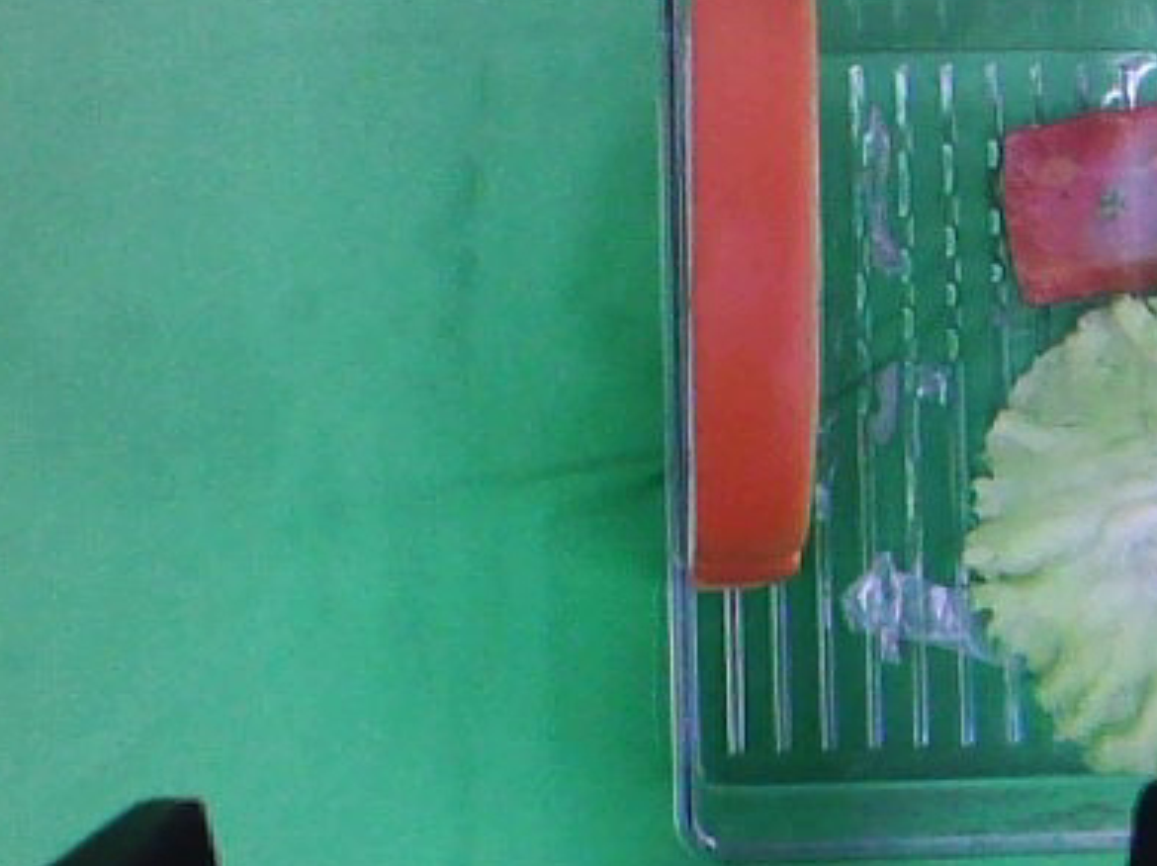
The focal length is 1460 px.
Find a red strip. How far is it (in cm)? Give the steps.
Location: (755, 253)
Opposite edges: (689, 266), (817, 266)
Apparent size = 817 - 689 = 128 px
Real size ≈ 2.0 cm
Distance = focal length × real size / apparent size = 1460 × 2.0 / 128 = 22.8 cm
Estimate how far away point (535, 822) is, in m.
0.340
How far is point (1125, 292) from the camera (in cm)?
35.2
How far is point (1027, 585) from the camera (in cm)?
33.8
